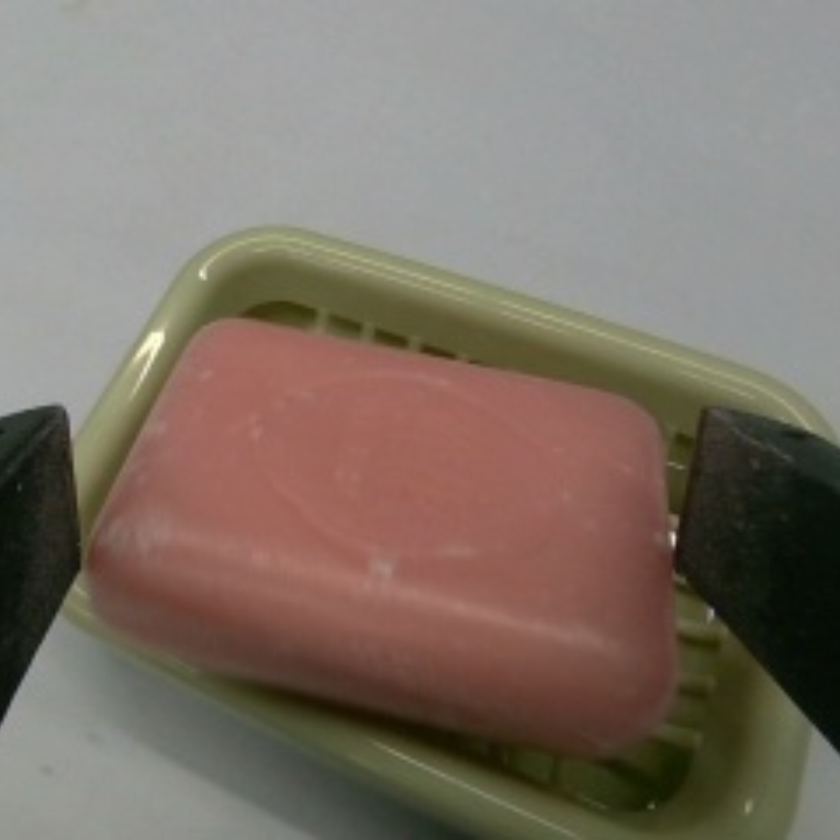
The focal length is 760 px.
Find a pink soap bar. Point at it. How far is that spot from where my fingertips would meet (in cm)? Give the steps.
Where the fingertips would meet: at (373, 463), depth ≈ 11.2 cm
Pink soap bar: at (379, 533), depth ≈ 10.8 cm
Forward = object depth − fingertip depth = 10.8 − 11.2 = -0.4 cm
Right of the fingertips ≈ 0.0 cm
Down from the fingertips ≈ 1.0 cm
Total distance = √(forward² + right² + down²) = √((-0.4)² + 0.0² + 1.0²) = 1.1 cm
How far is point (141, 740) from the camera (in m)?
0.14
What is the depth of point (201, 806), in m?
0.14
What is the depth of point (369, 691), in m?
0.10
